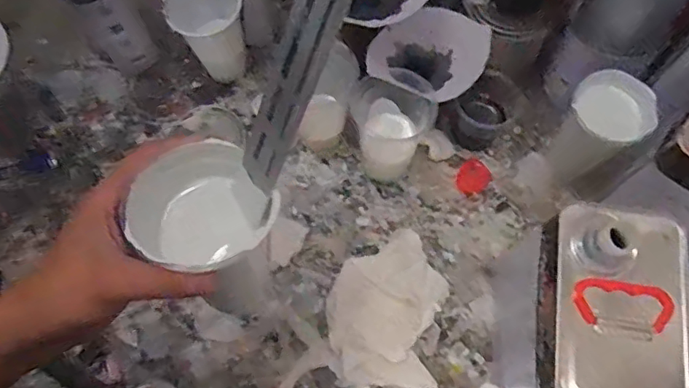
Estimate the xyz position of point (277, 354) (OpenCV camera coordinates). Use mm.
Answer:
(-74, 176, 613)

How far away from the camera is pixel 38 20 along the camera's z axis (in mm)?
662

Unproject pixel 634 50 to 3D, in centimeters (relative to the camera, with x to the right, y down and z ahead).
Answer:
(31.3, -15.5, 60.4)

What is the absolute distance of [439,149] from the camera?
0.687 metres

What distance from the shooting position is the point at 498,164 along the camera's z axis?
0.703 m

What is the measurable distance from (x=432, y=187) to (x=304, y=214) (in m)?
0.158

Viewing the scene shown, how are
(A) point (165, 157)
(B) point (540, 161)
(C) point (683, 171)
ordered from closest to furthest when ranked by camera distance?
(A) point (165, 157) < (C) point (683, 171) < (B) point (540, 161)

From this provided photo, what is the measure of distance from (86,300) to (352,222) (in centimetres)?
39.1

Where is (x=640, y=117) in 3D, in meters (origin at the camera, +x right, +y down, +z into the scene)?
(0.303, -0.079, 0.571)

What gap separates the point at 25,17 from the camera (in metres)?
0.656

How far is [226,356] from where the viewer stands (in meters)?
0.612

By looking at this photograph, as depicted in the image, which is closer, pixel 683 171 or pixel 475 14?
pixel 683 171

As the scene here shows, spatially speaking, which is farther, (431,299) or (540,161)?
(540,161)

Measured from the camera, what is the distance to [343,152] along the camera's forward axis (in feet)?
2.296

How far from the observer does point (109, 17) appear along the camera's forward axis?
0.658 meters

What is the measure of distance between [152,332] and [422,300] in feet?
0.994

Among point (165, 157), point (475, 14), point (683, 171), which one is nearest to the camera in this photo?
point (165, 157)

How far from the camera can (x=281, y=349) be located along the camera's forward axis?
2.017 ft

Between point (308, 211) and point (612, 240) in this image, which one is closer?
point (612, 240)

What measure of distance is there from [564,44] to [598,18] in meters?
0.045

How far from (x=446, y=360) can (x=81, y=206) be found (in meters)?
0.428

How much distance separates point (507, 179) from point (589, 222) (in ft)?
0.729

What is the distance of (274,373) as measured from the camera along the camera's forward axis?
0.608m
